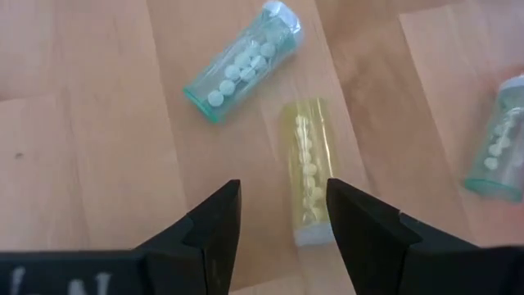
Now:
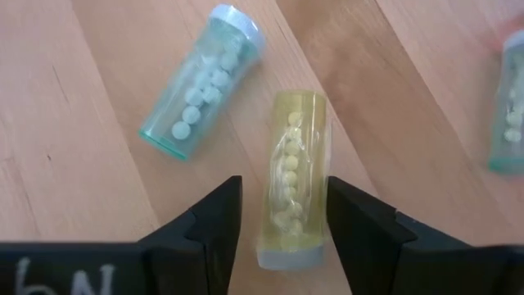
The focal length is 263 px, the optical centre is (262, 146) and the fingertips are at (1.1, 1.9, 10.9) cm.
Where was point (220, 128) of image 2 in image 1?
[246, 105]
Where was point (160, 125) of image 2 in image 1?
[200, 90]
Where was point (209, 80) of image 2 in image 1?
[248, 62]
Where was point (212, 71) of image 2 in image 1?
[253, 55]
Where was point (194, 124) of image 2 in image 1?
[227, 96]
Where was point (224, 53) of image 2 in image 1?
[265, 43]
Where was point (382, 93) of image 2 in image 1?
[391, 105]
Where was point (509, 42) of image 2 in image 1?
[505, 85]
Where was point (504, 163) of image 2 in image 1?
[479, 185]
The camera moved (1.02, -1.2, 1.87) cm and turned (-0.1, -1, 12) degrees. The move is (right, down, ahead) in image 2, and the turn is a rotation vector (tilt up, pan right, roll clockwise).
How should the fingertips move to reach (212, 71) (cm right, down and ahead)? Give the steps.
In image 1: (253, 55)
Lens distortion: small
Corrected for the turn = (253, 55) rotated by (0.1, 1, -12) degrees = (239, 58)
Parallax in x = 239 - 212 = 27 px
Pixels from centre = 239 - 262 = -23 px
Depth = (focal length * move right - pixels from centre * move ahead) / parallax = (263 * 1.02 - (-23) * 1.87) / 27 = (268.26 - (-43.01)) / 27 = 311.27 / 27 = 11.5 cm
Right of the camera = (x - centre x) * depth / focal length = (212 - 262) * 11.5 / 263 = -2.2 cm
Down from the camera = (y - centre y) * depth / focal length = (71 - 146) * 11.5 / 263 = -3.3 cm
From the fingertips = (right, down, depth) - fingertips = (-2.2, -3.3, 11.5) - (1.1, 1.9, 10.9) = (-3.3, -5.2, 0.6) cm
Is that point where the fingertips would close? no
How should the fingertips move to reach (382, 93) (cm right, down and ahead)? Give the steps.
In image 1: (391, 105)
Lens distortion: small
Corrected for the turn = (391, 105) rotated by (0.1, 1, -12) degrees = (385, 78)
Parallax in y = 78 - 93 = -15 px
Pixels from centre = 78 - 146 = -68 px
Depth = (focal length * move down - pixels from centre * move ahead) / parallax = (263 * (-1.2) - (-68) * 1.87) / (-15) = (-315.6 - (-127.16)) / (-15) = -188.44 / (-15) = 12.6 cm
Right of the camera = (x - centre x) * depth / focal length = (382 - 262) * 12.6 / 263 = 5.7 cm
Down from the camera = (y - centre y) * depth / focal length = (93 - 146) * 12.6 / 263 = -2.5 cm
From the fingertips = (right, down, depth) - fingertips = (5.7, -2.5, 12.6) - (1.1, 1.9, 10.9) = (4.6, -4.4, 1.7) cm
Is that point where the fingertips would close? no
